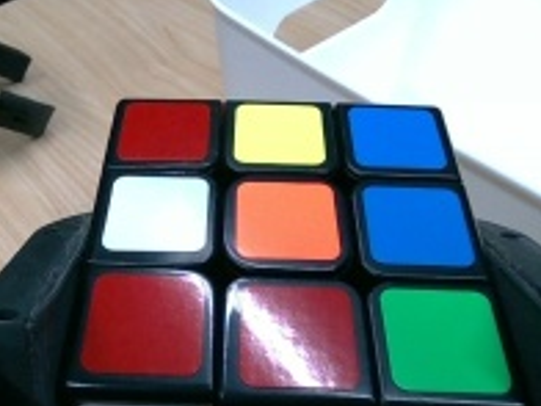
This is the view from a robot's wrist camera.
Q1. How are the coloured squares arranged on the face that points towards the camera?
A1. They form a three-by-three grid with black borders between them.

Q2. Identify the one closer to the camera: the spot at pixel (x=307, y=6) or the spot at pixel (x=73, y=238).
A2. the spot at pixel (x=73, y=238)

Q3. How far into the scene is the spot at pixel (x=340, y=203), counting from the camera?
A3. 9.4cm

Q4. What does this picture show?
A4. A scrambled puzzle cube sits between dark gripper fingers, with a white container and a light brown wooden-looking surface behind it.

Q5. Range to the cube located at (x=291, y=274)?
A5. 8.6cm

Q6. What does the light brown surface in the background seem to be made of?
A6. Wood or wood-effect material

